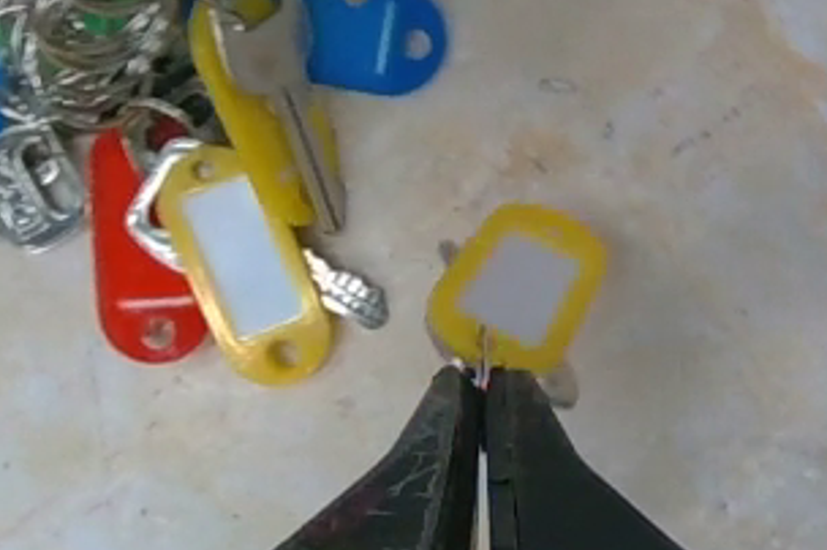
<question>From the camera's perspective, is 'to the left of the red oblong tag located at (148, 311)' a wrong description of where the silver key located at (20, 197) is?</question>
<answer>no</answer>
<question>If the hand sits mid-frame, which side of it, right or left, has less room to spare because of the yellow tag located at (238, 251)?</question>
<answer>left</answer>
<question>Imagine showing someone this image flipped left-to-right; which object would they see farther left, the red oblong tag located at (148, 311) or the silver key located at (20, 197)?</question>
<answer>the red oblong tag</answer>
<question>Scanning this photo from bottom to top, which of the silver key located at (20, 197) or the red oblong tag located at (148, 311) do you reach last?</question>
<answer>the silver key</answer>
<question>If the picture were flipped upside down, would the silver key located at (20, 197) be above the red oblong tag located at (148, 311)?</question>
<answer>no</answer>
